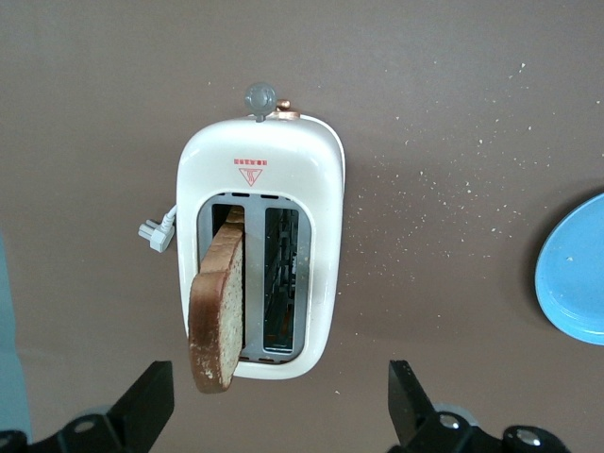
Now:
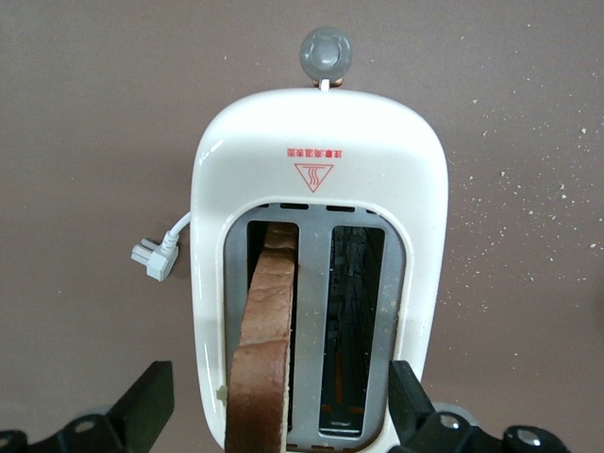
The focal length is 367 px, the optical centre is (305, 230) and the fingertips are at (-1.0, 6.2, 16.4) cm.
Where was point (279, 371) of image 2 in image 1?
[219, 285]
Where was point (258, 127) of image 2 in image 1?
[216, 145]
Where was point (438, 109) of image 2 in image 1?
[370, 123]
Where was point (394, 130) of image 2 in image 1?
[300, 148]
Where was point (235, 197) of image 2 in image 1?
[203, 188]
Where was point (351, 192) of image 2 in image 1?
[274, 186]
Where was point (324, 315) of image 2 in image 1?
[262, 266]
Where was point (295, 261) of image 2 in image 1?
[243, 230]
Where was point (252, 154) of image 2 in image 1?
[212, 161]
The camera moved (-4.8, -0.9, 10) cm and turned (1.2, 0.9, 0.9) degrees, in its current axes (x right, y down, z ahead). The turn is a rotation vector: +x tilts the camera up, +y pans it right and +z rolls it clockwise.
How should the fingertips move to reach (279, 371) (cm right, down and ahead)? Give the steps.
Same point in image 1: (219, 285)
Lens distortion: small
Without the rotation = (219, 285) rotated by (-1.2, -0.9, -0.9) degrees = (214, 295)
Parallax in y = 295 - 371 = -76 px
Pixels from centre = 295 - 230 = 65 px
Depth = (focal length * move down - pixels from centre * move ahead) / parallax = (367 * (-0.9) - 65 * 10) / (-76) = (-330.3 - 650) / (-76) = -980.3 / (-76) = 12.9 cm
Right of the camera = (x - centre x) * depth / focal length = (279 - 305) * 12.9 / 367 = -0.9 cm
Down from the camera = (y - centre y) * depth / focal length = (371 - 230) * 12.9 / 367 = 5.0 cm
From the fingertips = (right, down, depth) - fingertips = (-0.9, 5.0, 12.9) - (-1.0, 6.2, 16.4) = (0.1, -1.2, -3.5) cm
Between the fingers? maybe
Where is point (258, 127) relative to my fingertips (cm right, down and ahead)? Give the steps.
Same point in image 1: (216, 145)
Lens distortion: small
Without the rotation = (216, 145) rotated by (-1.2, -0.9, -0.9) degrees = (209, 154)
Parallax in x = 209 - 258 = -49 px
Pixels from centre = 209 - 305 = -96 px
Depth = (focal length * move right - pixels from centre * move ahead) / parallax = (367 * (-4.8) - (-96) * 10) / (-49) = (-1761.6 - (-960)) / (-49) = -801.6 / (-49) = 16.4 cm
Right of the camera = (x - centre x) * depth / focal length = (258 - 305) * 16.4 / 367 = -2.1 cm
Down from the camera = (y - centre y) * depth / focal length = (127 - 230) * 16.4 / 367 = -4.6 cm
From the fingertips = (right, down, depth) - fingertips = (-2.1, -4.6, 16.4) - (-1.0, 6.2, 16.4) = (-1.1, -10.8, 0.0) cm
Between the fingers? no
